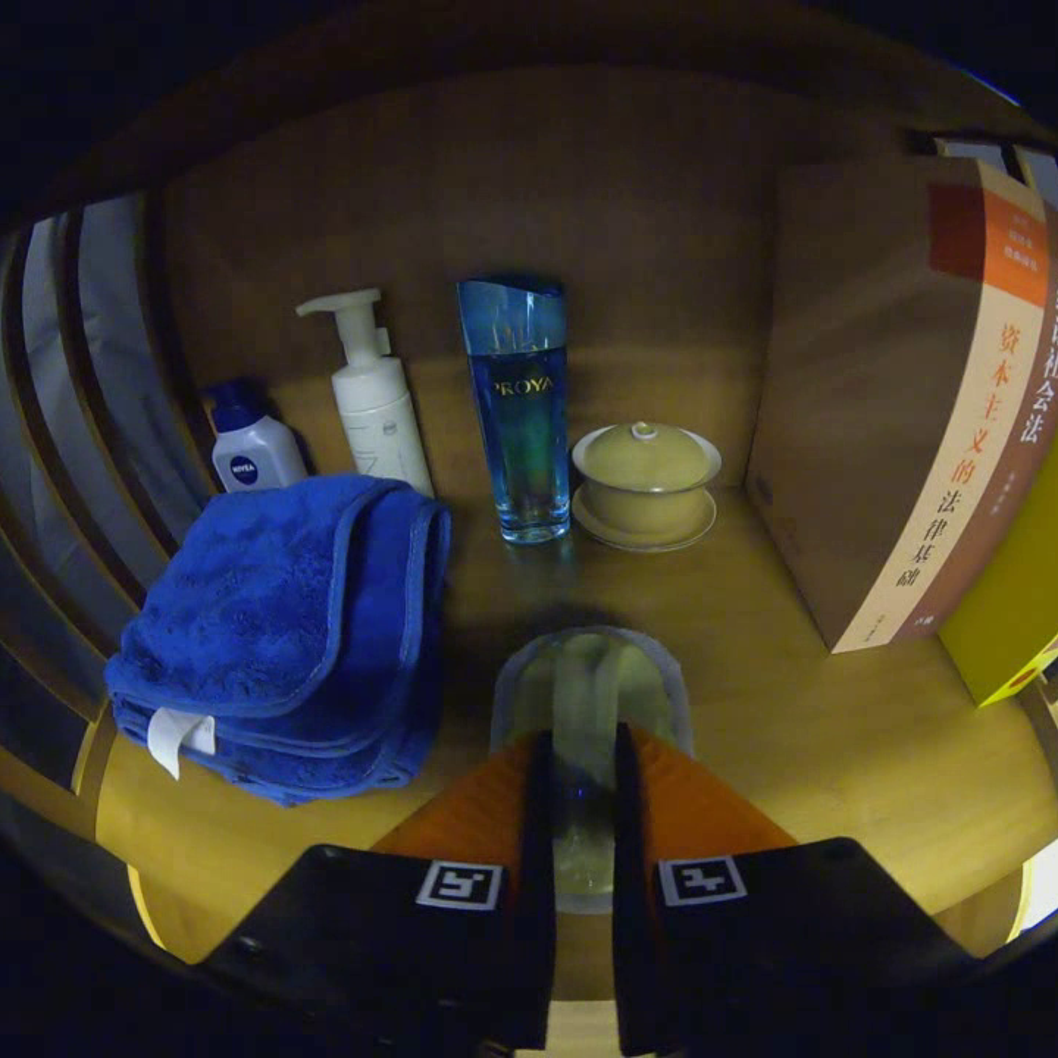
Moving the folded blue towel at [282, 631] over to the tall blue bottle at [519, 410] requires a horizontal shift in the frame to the right.
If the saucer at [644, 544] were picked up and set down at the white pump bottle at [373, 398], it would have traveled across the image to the left.
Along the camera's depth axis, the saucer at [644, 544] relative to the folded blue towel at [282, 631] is farther.
